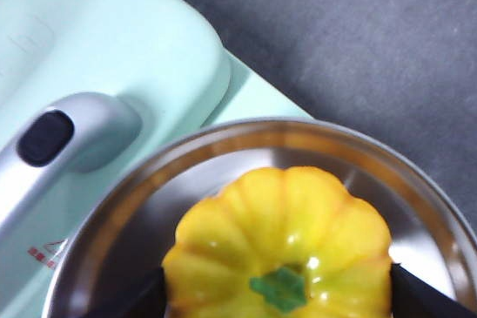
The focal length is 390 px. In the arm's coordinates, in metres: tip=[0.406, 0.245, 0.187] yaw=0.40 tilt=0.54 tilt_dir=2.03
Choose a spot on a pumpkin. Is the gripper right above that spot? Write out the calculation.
Pumpkin: pixel (283, 278)
Spot straight below the gripper: (279, 279)
Offset right in the image ≈ 0.002 m
Offset up in the image ≈ 0.001 m
Image right, in the arm's axes = (cos(yaw), sin(yaw)) = (cos(0.40), sin(0.40)) = (0.921, 0.389)
Image up, in the arm's axes = (-sin(yaw), cos(yaw)) = (-0.389, 0.921)
Move = offset right * image right + offset up * image up = 0.002 * (0.921, 0.389) + 0.001 * (-0.389, 0.921) = (0.001, 0.002) m
New position = tip + move = (0.406, 0.245) + (0.001, 0.002) = (0.407, 0.247) m
Length of the move = sqrt(0.001^2 + 0.002^2) = 0.002 m
Lined up (within 0.02 m)? 0.002 < 0.02, so yes
